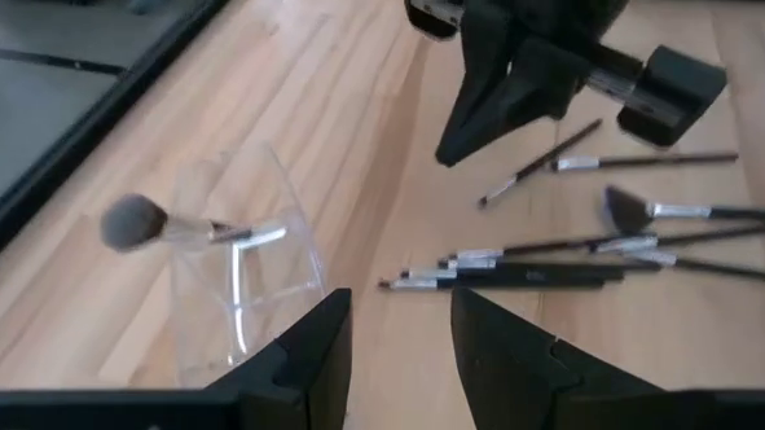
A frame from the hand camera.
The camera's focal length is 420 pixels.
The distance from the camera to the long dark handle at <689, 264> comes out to 26.7cm.
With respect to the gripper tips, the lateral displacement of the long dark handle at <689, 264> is 19.7cm right.
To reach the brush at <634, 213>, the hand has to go right.
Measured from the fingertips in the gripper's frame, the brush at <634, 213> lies 17.8cm right, 2.8cm down and 18.4cm forward.
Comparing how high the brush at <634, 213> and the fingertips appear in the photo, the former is higher.
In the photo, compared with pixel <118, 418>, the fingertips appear higher.
